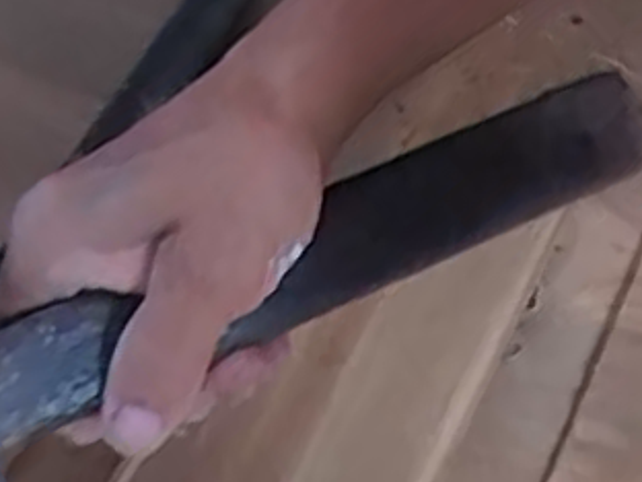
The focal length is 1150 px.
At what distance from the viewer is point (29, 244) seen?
34.5 cm

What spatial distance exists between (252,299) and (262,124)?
0.171 feet

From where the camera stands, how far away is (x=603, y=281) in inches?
20.87

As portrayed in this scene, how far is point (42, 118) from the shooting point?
546mm

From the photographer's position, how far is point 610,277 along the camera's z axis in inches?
21.07

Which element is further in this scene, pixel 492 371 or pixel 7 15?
pixel 7 15

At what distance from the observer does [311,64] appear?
1.169ft

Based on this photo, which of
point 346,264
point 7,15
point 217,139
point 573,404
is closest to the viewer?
point 217,139

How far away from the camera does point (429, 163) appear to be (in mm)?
408

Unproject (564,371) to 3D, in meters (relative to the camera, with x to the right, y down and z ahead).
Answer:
(0.105, 0.056, 0.510)

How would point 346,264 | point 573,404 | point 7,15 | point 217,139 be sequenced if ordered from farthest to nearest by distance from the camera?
point 7,15
point 573,404
point 346,264
point 217,139

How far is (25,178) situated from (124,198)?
0.21 m

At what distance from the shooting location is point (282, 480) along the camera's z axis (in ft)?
1.54

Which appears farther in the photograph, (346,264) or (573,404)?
(573,404)

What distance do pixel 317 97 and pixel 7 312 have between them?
11.8cm

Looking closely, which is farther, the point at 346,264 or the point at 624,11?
the point at 624,11

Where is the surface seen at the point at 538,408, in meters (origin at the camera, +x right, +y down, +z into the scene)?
(0.092, 0.071, 0.501)

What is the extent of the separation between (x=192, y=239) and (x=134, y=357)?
0.04 meters

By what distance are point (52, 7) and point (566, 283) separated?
0.29m

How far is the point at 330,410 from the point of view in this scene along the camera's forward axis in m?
0.48

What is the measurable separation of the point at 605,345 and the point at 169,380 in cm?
24.2

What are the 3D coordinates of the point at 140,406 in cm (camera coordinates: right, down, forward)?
(-5.3, 4.9, 34.0)

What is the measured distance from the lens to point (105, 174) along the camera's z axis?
34.0cm
